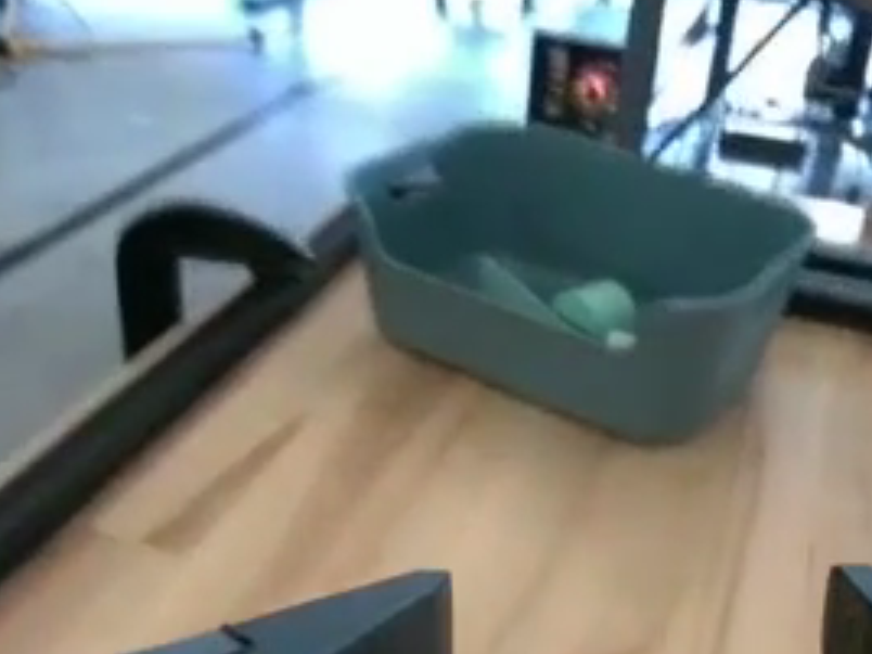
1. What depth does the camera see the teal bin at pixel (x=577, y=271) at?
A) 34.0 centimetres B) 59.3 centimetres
B) 59.3 centimetres
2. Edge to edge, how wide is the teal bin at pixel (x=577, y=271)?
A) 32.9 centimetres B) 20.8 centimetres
B) 20.8 centimetres
